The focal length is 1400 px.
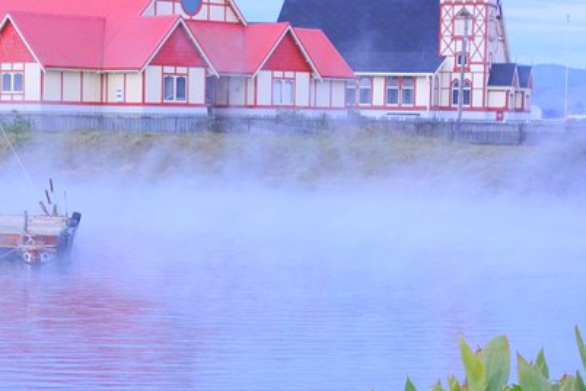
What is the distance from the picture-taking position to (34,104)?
195ft

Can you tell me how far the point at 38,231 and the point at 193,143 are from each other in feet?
66.8

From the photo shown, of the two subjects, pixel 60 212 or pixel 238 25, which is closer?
pixel 60 212

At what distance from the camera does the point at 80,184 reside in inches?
2132

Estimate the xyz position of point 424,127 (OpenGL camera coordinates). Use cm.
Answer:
(522, 268, -5665)

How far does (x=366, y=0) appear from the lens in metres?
79.9

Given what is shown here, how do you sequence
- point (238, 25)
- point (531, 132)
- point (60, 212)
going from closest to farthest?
point (60, 212) → point (531, 132) → point (238, 25)

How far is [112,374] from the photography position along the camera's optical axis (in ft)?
67.6

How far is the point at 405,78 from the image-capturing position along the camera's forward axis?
74714 mm

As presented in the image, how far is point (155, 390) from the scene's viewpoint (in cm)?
1922

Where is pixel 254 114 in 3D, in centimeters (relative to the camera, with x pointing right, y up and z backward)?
(-174, 362, -6302)

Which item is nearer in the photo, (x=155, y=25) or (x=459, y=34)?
(x=155, y=25)

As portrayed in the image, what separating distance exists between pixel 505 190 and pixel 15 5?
27816mm

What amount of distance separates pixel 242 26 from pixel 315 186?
15.4 metres

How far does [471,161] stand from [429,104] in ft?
71.4

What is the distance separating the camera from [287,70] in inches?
2569

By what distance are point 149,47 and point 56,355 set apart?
38666 mm

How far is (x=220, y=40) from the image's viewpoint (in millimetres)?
64817

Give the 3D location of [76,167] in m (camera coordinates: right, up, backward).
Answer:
(-8.57, 1.14, -55.19)

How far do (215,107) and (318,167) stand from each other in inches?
428

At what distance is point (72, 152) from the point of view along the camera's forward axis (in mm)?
55765

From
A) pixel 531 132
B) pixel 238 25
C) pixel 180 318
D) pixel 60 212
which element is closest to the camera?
pixel 180 318
